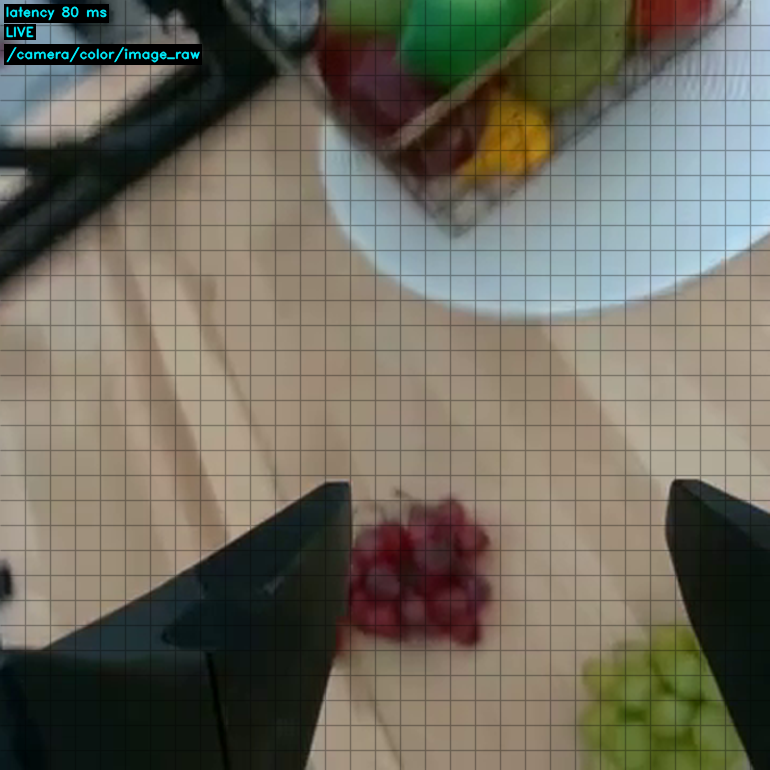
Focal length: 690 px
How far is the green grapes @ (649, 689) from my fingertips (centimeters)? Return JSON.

{"result_cm": 22}

